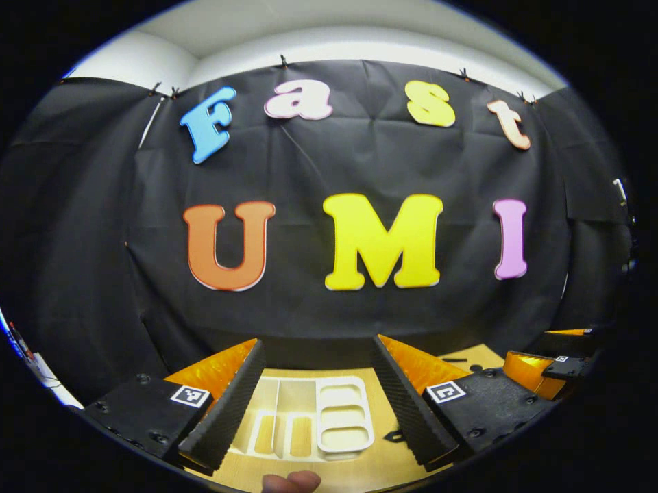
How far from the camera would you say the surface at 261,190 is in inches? Somewhere near 21.7 in.
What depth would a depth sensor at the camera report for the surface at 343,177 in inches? I'd say 21.9 in.
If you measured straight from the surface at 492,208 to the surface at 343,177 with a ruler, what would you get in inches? Best guess: 19.5 in.
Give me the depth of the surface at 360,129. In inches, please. The camera is 21.7 in from the surface at 360,129.
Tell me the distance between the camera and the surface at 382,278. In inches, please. I'd say 22.7 in.
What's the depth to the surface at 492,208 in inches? Roughly 21.6 in from the viewpoint.
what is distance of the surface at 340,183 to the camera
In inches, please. 22.0 in.
